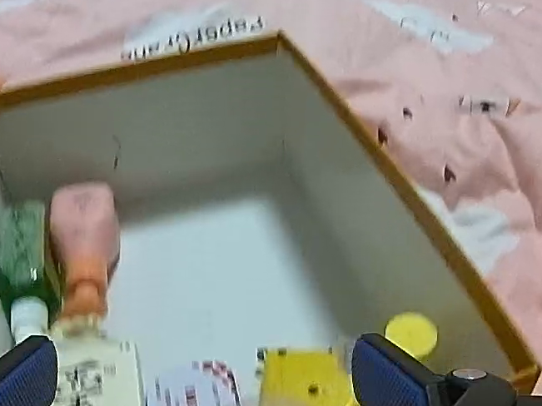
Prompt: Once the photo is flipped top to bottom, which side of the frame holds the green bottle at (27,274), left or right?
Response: Left

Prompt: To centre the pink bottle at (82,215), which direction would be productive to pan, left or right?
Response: Left

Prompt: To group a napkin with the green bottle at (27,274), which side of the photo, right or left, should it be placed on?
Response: Left

